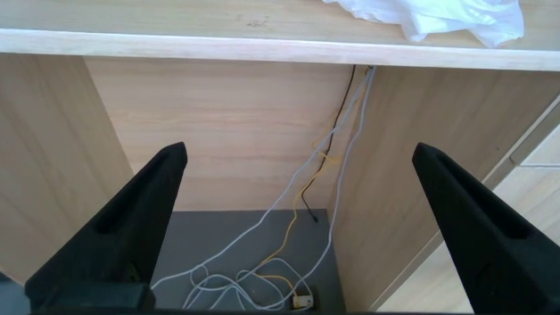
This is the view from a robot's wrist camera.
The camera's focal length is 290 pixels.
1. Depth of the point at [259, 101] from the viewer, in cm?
approximately 82.4 centimetres
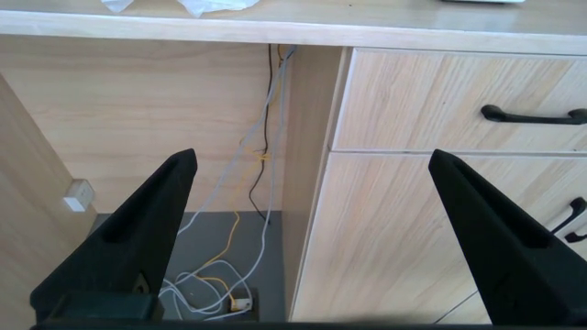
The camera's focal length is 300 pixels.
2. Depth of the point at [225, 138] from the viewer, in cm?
approximately 93.0 centimetres
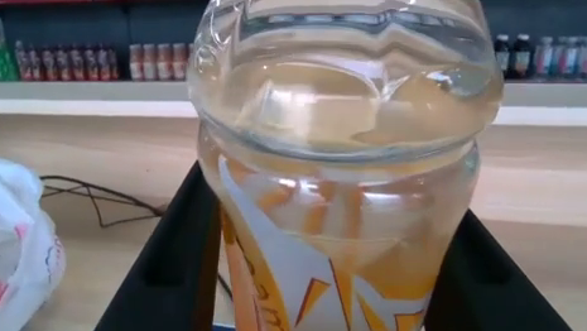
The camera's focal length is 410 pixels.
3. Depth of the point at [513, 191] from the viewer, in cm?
approximately 50.4 centimetres
